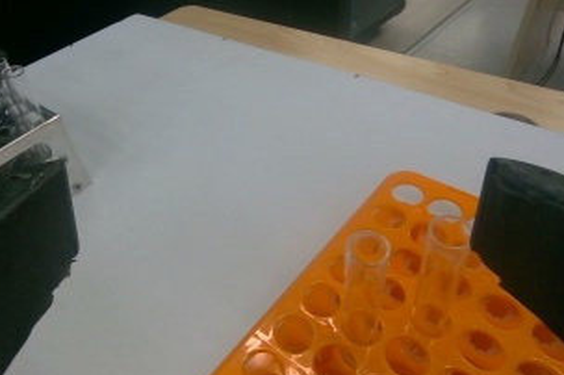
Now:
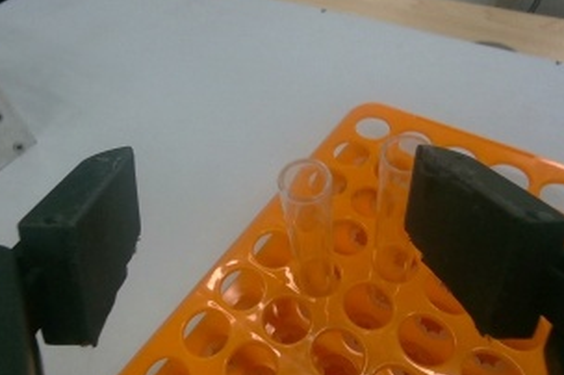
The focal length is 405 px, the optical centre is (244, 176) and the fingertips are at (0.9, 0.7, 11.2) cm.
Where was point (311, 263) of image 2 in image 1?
[356, 315]
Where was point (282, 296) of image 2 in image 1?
[331, 342]
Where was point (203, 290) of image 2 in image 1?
[258, 333]
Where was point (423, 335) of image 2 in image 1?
out of view
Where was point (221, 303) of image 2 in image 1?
[275, 346]
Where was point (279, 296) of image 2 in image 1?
[328, 342]
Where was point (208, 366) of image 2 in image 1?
out of view
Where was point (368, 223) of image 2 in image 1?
[405, 282]
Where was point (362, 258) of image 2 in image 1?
[400, 314]
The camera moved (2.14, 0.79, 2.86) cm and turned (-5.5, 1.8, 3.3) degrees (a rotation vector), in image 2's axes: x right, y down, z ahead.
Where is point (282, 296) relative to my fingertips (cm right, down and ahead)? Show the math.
Match in image 1: (331, 342)
Lens distortion: small
Corrected for the turn = (331, 342) rotated by (5.5, -1.8, -3.3) degrees = (323, 293)
Disparity in x = 323 - 282 = 41 px
Pixels from centre = 323 - 244 = 79 px
Depth = (focal length * move right - pixels from centre * move ahead) / disparity = (405 * 2.14 - 79 * 2.86) / 41 = (866.7 - 225.94) / 41 = 640.76 / 41 = 15.6 cm
Right of the camera = (x - centre x) * depth / focal length = (282 - 244) * 15.6 / 405 = 1.5 cm
Down from the camera = (y - centre y) * depth / focal length = (296 - 176) * 15.6 / 405 = 4.6 cm
Offset = (right, down, depth) - fingertips = (1.5, 4.6, 15.6) - (0.9, 0.7, 11.2) = (0.6, 3.9, 4.4) cm
Between the fingers? no
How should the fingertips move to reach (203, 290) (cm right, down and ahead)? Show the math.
Match in image 1: (258, 333)
Lens distortion: small
Corrected for the turn = (258, 333) rotated by (5.5, -1.8, -3.3) degrees = (253, 289)
Disparity in x = 253 - 203 = 50 px
Pixels from centre = 253 - 244 = 9 px
Depth = (focal length * move right - pixels from centre * move ahead) / disparity = (405 * 2.14 - 9 * 2.86) / 50 = (866.7 - 25.74) / 50 = 840.96 / 50 = 16.8 cm
Right of the camera = (x - centre x) * depth / focal length = (203 - 244) * 16.8 / 405 = -1.7 cm
Down from the camera = (y - centre y) * depth / focal length = (290 - 176) * 16.8 / 405 = 4.7 cm
Offset = (right, down, depth) - fingertips = (-1.7, 4.7, 16.8) - (0.9, 0.7, 11.2) = (-2.6, 4.0, 5.6) cm
Between the fingers? no
